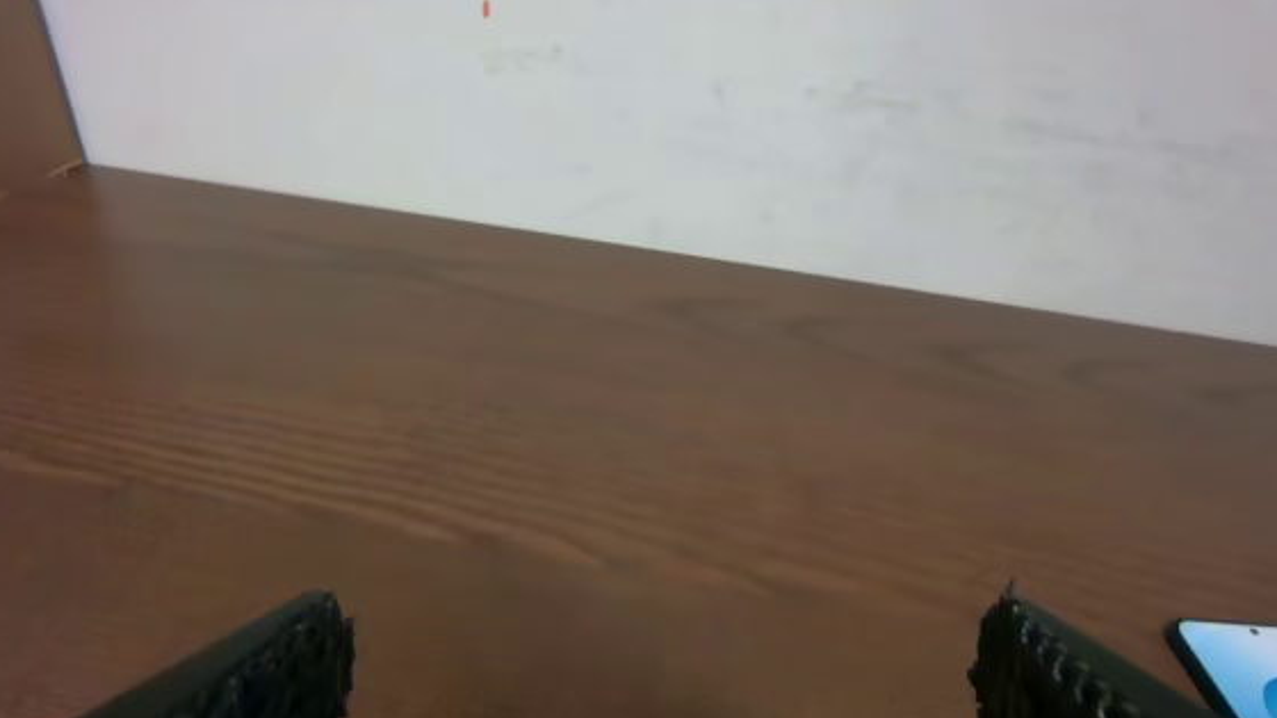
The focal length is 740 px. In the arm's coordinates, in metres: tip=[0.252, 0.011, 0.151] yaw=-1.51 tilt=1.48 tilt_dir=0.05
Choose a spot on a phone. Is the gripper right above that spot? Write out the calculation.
Phone: at (1275, 675)
Going straight down, the gripper lands: below the image
Gap right in the image: about 0.273 m
Gap up in the image: about 0.129 m
Image right, in the arm's axes = (cos(yaw), sin(yaw)) = (cos(-1.51), sin(-1.51)) = (0.061, -0.998)
Image up, in the arm's axes = (-sin(yaw), cos(yaw)) = (0.998, 0.061)
Move = gap right * image right + gap up * image up = 0.273 * (0.061, -0.998) + 0.129 * (0.998, 0.061) = (0.145, -0.265) m
New position = tip + move = (0.252, 0.011) + (0.145, -0.265) = (0.397, -0.254) m
Distance to move = sqrt(0.145^2 + (-0.265)^2) = 0.302 m
Lined up (within 0.02 m)? 0.302 >= 0.02, so no
